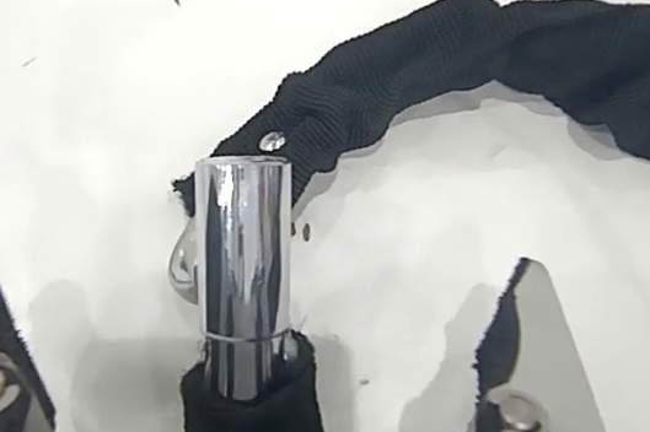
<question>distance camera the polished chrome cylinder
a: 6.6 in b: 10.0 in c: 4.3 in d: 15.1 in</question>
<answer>c</answer>
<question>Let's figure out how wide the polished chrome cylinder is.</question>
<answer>0.7 in</answer>
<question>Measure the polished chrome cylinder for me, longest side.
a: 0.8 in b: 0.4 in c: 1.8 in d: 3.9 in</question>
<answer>c</answer>
